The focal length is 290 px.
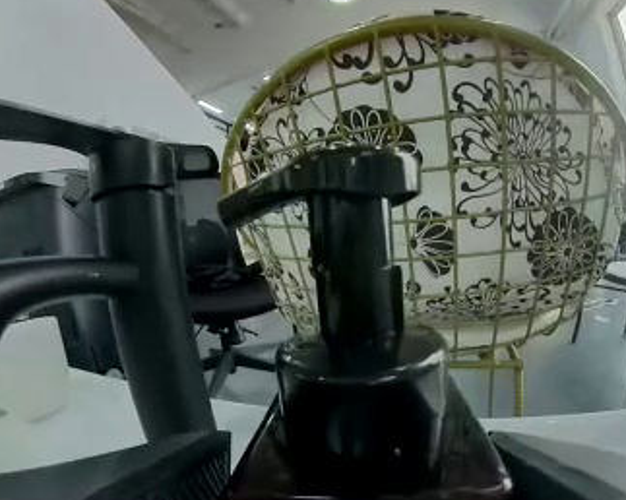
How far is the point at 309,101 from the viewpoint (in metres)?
0.232

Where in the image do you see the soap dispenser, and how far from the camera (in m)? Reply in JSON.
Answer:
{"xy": [357, 438], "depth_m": 0.072}

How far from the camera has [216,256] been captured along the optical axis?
1.314 metres

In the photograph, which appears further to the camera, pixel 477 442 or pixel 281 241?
pixel 281 241

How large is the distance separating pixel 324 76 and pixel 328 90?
1.1 centimetres

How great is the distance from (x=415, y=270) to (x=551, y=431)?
17.1 centimetres

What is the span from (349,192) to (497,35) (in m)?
0.196

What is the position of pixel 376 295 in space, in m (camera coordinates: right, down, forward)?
(0.020, 0.014, 0.088)

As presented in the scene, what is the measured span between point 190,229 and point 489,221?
1287 millimetres

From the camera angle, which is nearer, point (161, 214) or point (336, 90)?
point (161, 214)

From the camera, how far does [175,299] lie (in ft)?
0.444

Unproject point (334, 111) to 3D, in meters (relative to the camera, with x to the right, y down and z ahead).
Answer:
(0.015, -0.110, 0.226)

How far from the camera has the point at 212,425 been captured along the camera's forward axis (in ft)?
0.486

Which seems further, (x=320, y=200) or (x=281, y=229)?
(x=281, y=229)

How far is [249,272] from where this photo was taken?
53.53 inches

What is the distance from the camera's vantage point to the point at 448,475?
0.066 meters

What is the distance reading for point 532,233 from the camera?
216 mm

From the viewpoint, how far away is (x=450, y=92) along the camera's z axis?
7.49 inches
